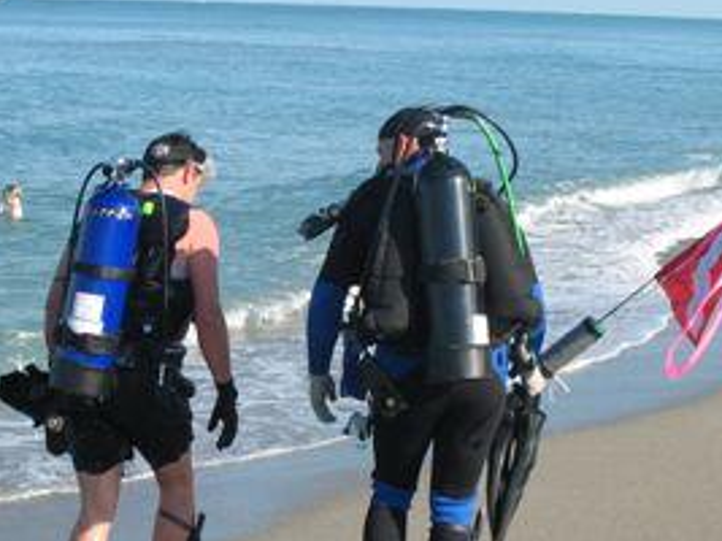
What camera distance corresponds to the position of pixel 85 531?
5.63 m

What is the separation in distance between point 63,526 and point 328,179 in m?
17.3

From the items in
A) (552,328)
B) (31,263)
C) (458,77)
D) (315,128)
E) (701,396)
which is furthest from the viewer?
(458,77)

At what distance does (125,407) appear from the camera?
5.59m

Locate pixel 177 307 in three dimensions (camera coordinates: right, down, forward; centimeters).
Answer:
(-65, 13, 560)

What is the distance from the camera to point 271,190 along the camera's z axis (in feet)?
76.3

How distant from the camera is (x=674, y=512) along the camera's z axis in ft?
24.1

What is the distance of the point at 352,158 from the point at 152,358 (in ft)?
75.4

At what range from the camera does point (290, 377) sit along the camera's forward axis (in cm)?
1135

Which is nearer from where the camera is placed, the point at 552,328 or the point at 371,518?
the point at 371,518

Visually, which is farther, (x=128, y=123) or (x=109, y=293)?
(x=128, y=123)

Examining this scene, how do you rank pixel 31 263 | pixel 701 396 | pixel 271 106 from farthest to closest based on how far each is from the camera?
pixel 271 106 > pixel 31 263 > pixel 701 396

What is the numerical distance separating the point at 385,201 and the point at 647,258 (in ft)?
41.7

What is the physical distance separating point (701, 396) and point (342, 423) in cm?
230

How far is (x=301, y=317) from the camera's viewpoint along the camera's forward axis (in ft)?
44.7

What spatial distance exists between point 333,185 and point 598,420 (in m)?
14.8

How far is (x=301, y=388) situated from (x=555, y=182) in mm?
15293

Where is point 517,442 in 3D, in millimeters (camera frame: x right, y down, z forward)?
(542, 594, 5521)

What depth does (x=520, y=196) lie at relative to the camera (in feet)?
78.9

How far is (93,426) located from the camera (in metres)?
5.62

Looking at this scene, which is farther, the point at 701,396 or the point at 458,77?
the point at 458,77

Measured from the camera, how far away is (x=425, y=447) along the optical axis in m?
5.41

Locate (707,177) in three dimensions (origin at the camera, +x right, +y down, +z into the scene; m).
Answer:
(5.88, -1.58, 27.57)
